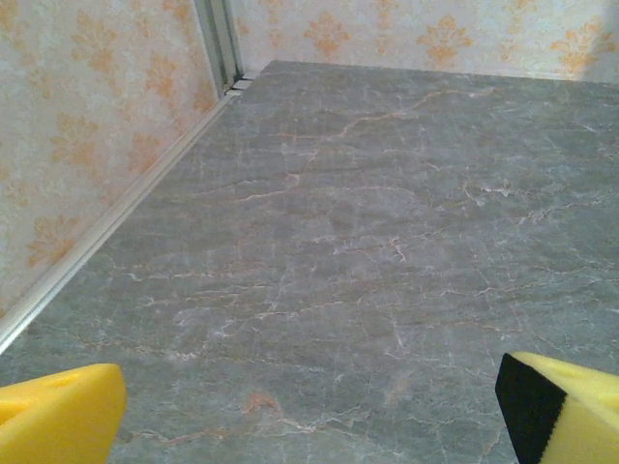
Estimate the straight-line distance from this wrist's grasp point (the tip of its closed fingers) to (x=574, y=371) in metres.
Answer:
0.06

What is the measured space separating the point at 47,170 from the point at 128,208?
8.1 centimetres

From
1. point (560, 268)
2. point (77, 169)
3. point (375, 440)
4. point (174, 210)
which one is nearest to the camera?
point (375, 440)

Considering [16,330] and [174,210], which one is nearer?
[16,330]

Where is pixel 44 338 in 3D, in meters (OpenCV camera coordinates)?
(-0.170, 0.069, 0.246)

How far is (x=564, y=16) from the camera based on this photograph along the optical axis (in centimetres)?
38.9

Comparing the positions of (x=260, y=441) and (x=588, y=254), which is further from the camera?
(x=588, y=254)

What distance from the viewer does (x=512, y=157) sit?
33.8 cm

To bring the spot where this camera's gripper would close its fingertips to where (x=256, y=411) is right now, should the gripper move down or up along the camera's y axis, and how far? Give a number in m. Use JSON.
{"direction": "down", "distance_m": 0.062}

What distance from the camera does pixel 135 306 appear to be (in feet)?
0.85

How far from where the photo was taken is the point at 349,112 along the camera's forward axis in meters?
0.41

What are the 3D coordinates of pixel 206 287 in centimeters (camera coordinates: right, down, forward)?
(-6.8, 3.8, 26.4)

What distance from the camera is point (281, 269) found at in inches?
10.64

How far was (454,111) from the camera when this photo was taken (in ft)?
1.30

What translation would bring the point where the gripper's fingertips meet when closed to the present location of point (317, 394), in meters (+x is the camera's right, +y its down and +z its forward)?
(0.006, 0.054, 0.115)

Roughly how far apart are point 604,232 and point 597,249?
2.0cm

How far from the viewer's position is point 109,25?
0.36m

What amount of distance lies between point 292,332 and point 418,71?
381 millimetres

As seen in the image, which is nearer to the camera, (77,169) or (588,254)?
(588,254)

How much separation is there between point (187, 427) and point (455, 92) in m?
0.42

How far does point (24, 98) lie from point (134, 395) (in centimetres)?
25.5

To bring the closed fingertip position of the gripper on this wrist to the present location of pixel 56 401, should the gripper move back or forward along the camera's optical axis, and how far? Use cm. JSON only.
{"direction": "back", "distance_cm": 2.2}

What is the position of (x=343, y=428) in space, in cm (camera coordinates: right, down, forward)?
(2.0, 10.1, 19.5)

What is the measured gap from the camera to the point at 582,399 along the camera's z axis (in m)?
0.07

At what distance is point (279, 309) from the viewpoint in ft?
0.81

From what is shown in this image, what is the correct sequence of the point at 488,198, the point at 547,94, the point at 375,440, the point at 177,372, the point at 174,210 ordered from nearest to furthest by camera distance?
the point at 375,440 → the point at 177,372 → the point at 488,198 → the point at 174,210 → the point at 547,94

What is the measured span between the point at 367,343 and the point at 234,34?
46.4cm
